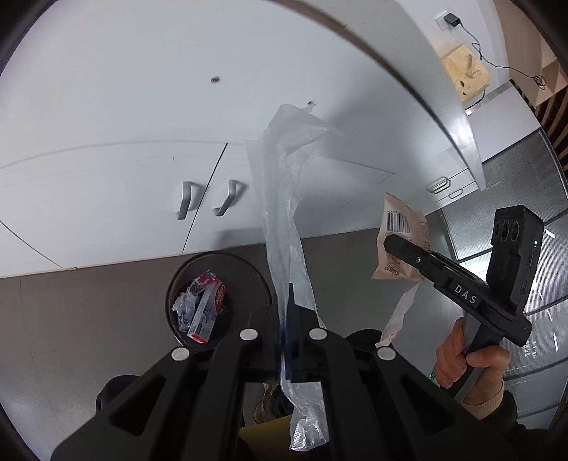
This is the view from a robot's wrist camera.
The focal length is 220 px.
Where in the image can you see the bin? 216,298
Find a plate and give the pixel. not in frame
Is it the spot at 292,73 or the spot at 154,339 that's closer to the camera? the spot at 292,73
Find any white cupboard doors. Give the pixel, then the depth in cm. 106,184, 20.4 cm
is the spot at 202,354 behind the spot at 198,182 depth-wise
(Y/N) N
